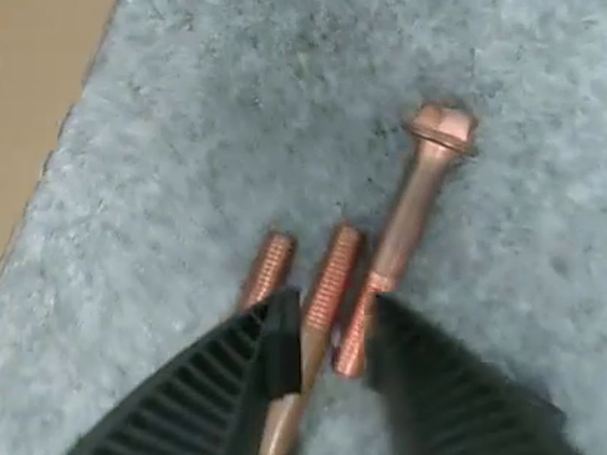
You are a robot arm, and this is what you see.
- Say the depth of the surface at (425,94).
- The surface at (425,94) sits about 18 centimetres away.
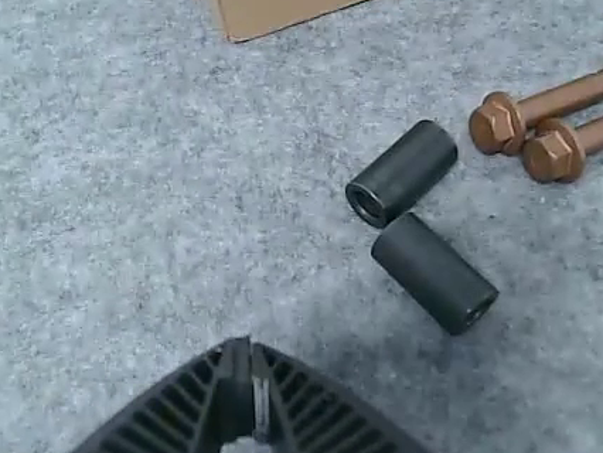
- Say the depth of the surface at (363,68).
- The surface at (363,68) sits about 24 centimetres away.
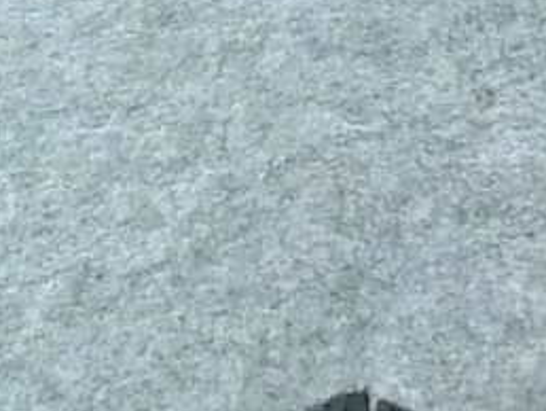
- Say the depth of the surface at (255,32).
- The surface at (255,32) sits about 29 centimetres away.
